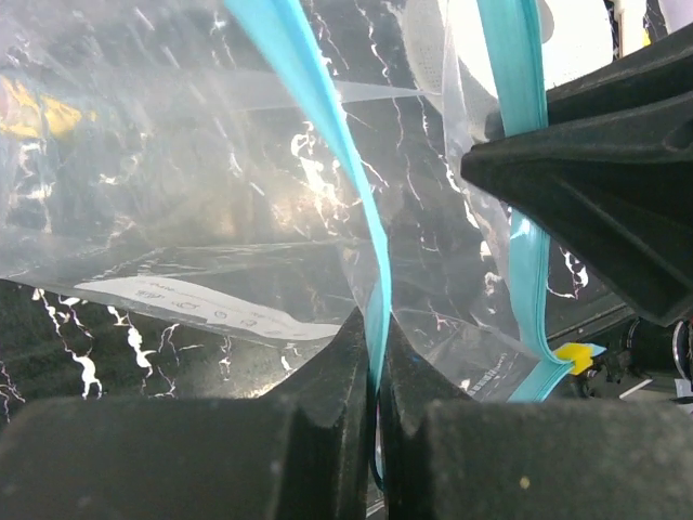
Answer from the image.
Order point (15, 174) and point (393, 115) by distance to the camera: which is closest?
point (15, 174)

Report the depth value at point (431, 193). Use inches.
16.9 inches

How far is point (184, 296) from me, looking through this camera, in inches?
13.8 inches

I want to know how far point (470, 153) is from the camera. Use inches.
6.0 inches

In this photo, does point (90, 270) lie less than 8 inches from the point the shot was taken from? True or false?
false

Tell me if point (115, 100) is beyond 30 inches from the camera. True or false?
false

